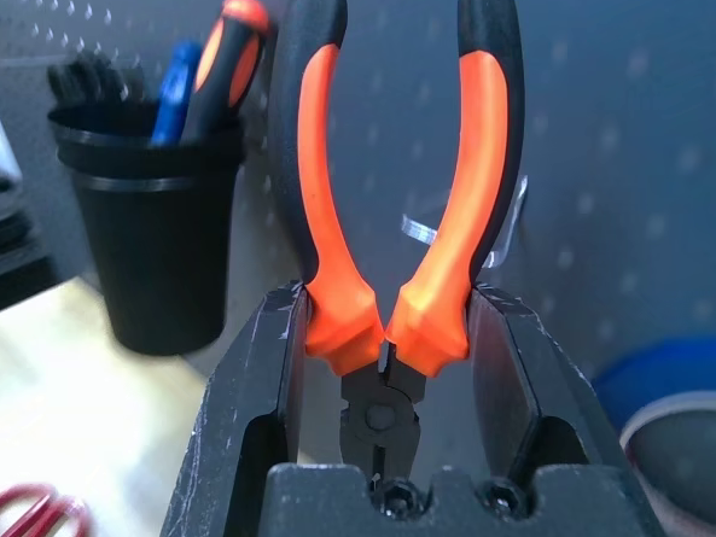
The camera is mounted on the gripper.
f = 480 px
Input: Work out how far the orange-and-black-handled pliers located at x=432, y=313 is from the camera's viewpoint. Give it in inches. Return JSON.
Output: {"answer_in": 4.5}
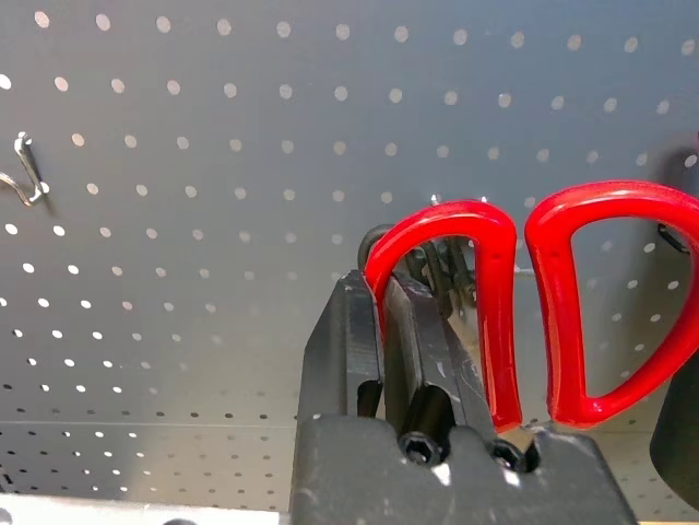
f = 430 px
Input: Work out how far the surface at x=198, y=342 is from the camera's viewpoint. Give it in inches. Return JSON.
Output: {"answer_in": 10.5}
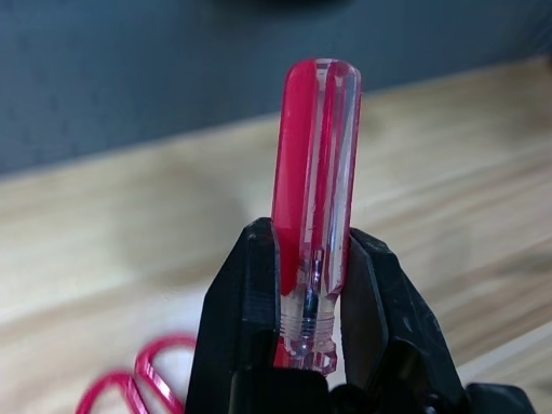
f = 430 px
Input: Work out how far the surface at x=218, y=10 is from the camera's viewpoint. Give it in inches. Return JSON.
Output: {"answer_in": 10.1}
